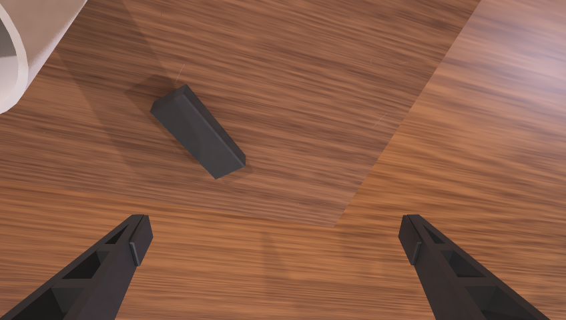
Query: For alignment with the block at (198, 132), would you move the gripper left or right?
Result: left
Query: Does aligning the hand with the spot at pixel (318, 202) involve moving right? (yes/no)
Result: yes
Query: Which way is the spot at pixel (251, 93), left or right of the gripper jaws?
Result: left
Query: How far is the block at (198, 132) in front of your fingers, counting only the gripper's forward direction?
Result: 11.1 centimeters
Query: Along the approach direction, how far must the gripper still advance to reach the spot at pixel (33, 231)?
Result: 14.6 centimeters
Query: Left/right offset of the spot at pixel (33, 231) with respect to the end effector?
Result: left by 23.7 centimeters
